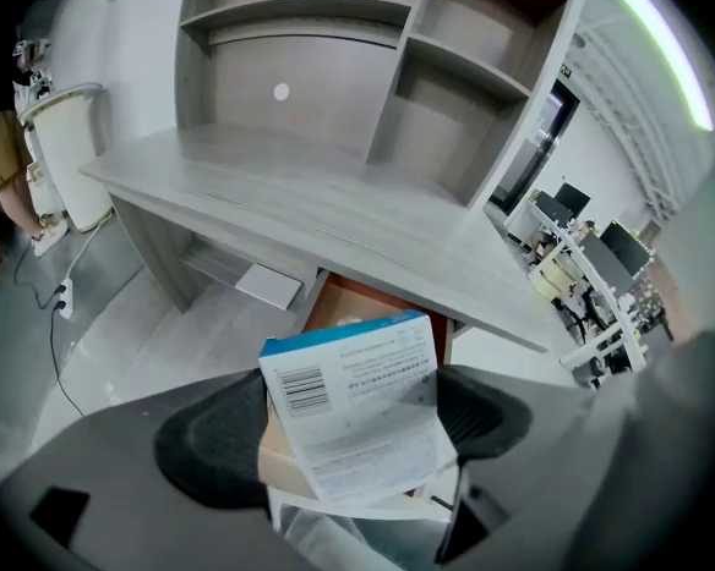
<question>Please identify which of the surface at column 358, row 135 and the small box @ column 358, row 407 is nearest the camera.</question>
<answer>the small box @ column 358, row 407</answer>
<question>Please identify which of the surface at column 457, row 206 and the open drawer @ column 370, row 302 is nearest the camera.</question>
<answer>the open drawer @ column 370, row 302</answer>
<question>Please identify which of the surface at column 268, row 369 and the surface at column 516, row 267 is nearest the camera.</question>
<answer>the surface at column 268, row 369</answer>
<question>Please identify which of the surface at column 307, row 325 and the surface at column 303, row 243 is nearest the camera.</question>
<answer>the surface at column 303, row 243</answer>
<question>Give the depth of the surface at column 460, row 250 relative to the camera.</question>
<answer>22.2 centimeters</answer>
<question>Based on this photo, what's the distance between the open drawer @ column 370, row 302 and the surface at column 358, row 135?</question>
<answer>44.9 centimeters</answer>
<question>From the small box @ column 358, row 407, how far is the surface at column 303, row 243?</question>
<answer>12.1 centimeters</answer>
